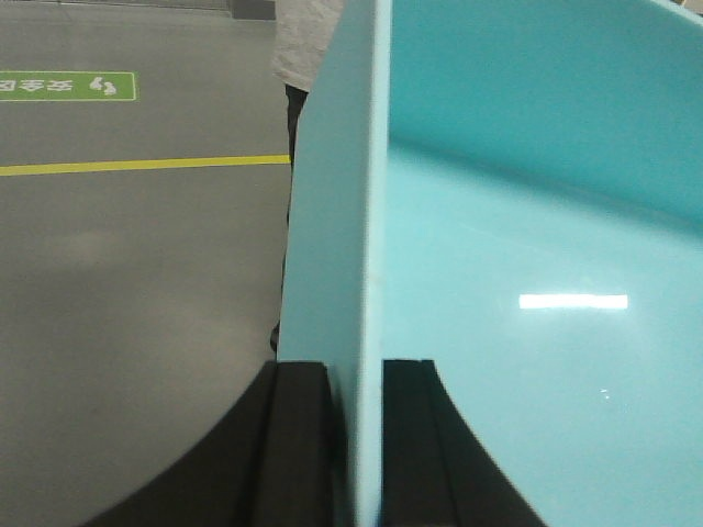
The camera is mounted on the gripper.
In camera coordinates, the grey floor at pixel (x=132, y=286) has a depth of 1479 mm.
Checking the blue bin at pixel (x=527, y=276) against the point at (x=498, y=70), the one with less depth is the point at (x=498, y=70).
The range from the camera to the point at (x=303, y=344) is 147 mm.
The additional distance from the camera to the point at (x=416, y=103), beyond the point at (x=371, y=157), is 106 mm.
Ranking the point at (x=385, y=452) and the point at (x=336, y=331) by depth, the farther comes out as the point at (x=336, y=331).
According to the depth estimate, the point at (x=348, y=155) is 124 mm from the camera.
